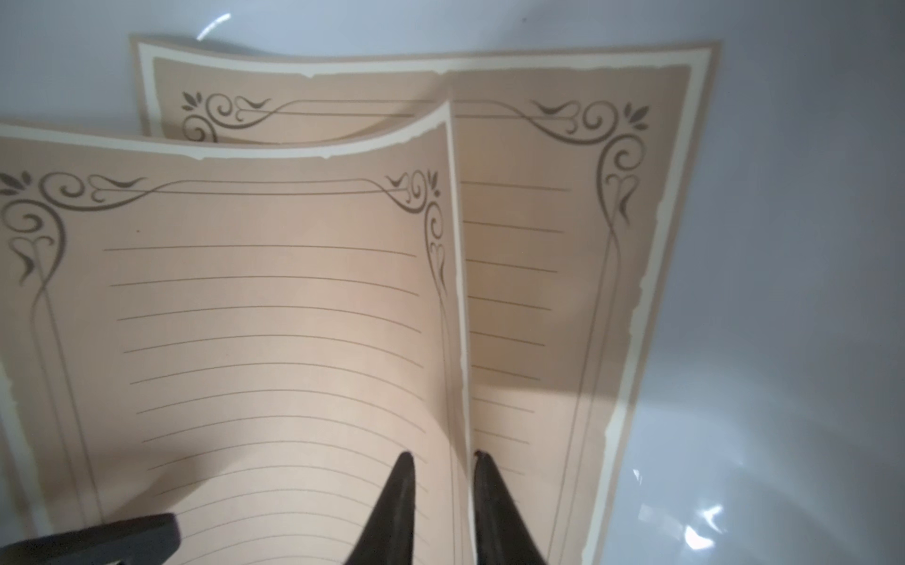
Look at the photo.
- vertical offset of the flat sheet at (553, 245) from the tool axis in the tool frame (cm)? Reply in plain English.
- Move the gripper 5.4 centimetres up.
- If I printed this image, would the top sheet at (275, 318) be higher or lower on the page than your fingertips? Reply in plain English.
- In the image, the top sheet at (275, 318) appears higher than the fingertips.
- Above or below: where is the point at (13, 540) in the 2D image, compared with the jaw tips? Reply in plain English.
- In the 2D image, the point at (13, 540) is below the jaw tips.
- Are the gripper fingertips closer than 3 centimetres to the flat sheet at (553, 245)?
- no
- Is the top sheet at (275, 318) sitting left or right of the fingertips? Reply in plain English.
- Going by the photo, left.
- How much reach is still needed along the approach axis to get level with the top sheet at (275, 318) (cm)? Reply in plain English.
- 4.2 centimetres.
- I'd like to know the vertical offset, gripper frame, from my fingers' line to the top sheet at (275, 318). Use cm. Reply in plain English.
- Estimate: 2.2 centimetres up.
